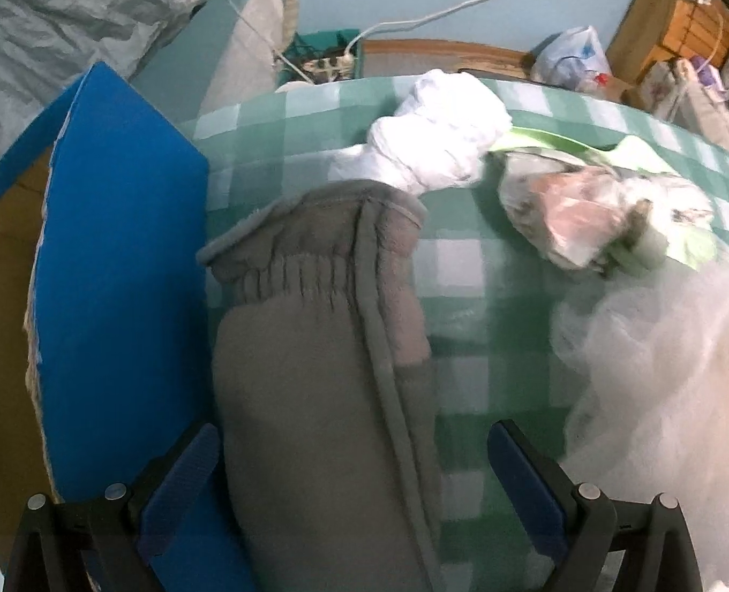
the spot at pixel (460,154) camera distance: 0.133 meters
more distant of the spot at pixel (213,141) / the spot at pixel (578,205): the spot at pixel (213,141)
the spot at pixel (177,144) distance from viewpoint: 0.157 meters
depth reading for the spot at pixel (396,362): 0.115 meters
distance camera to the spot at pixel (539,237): 0.127 meters
